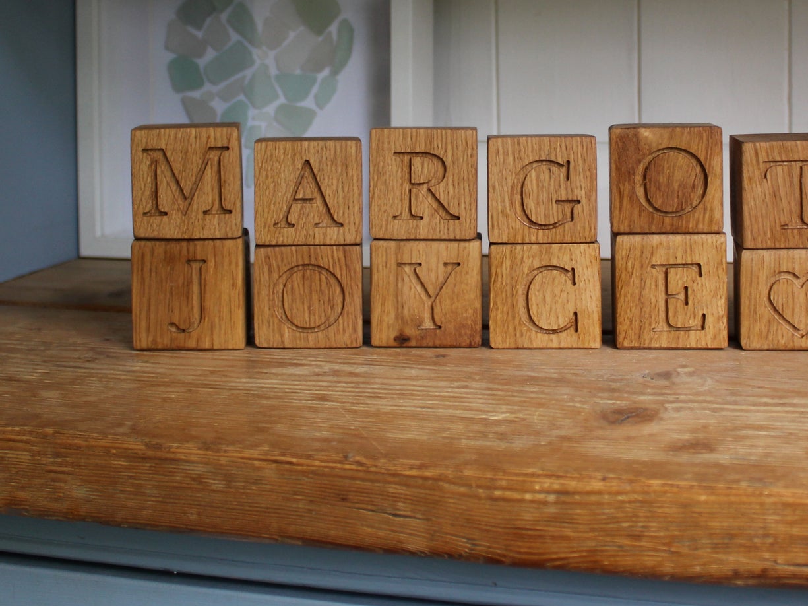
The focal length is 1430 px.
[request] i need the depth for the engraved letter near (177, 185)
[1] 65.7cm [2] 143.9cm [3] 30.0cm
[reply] 1
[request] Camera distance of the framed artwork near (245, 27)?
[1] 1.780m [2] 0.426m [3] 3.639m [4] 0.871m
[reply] 4
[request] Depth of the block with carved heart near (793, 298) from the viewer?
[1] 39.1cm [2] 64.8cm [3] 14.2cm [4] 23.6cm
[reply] 2
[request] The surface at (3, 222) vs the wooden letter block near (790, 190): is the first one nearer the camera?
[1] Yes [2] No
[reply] 2
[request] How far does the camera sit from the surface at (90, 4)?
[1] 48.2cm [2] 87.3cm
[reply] 2
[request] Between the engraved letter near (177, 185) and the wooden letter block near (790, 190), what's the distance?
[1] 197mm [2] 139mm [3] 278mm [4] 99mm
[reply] 3
